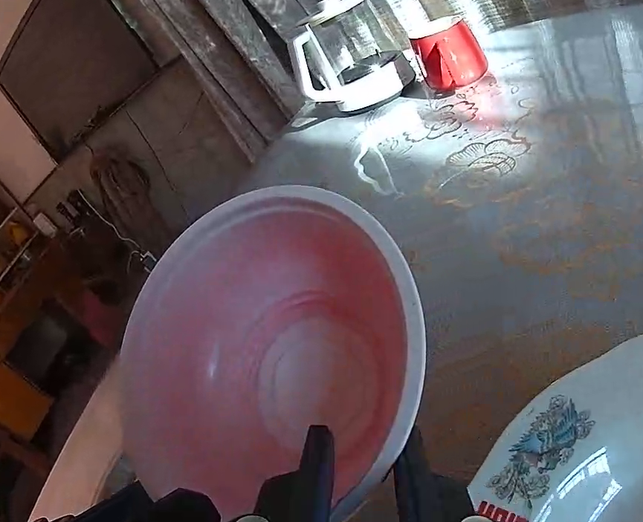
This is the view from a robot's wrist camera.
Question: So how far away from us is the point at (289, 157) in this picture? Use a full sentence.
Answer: The camera depth at the point at (289, 157) is 692 mm.

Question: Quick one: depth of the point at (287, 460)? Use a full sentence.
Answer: The point at (287, 460) appears at a camera distance of 159 mm.

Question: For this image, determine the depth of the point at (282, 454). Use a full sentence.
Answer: From where the picture was taken, the point at (282, 454) is about 161 mm away.

